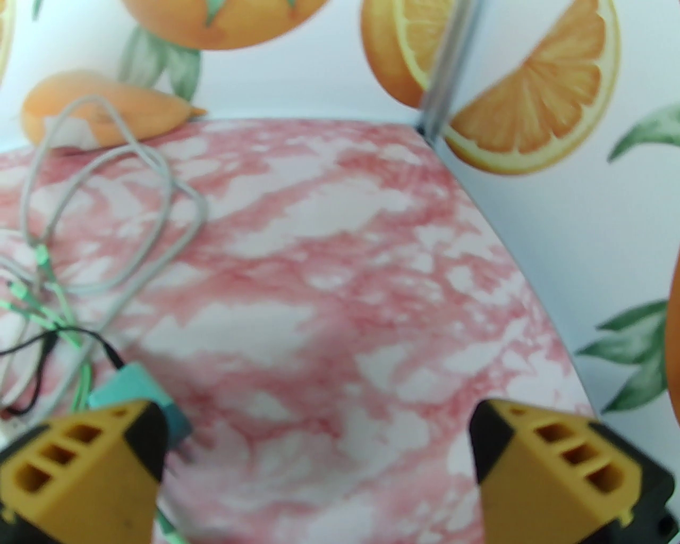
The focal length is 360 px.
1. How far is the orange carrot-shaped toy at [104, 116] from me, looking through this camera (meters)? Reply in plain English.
Close to 0.270 m.
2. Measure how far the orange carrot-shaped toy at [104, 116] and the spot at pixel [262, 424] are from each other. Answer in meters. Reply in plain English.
Approximately 0.300 m.
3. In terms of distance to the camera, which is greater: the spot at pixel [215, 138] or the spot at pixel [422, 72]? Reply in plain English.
The more distant is the spot at pixel [422, 72].
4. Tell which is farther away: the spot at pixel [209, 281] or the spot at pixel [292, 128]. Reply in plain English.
The spot at pixel [292, 128], it's more distant.
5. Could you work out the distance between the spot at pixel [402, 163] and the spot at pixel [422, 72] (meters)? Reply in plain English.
~0.171 m
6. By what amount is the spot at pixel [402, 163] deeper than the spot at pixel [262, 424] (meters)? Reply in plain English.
It's 0.203 m deeper.
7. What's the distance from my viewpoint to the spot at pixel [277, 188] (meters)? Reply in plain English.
The camera is 0.314 m from the spot at pixel [277, 188].
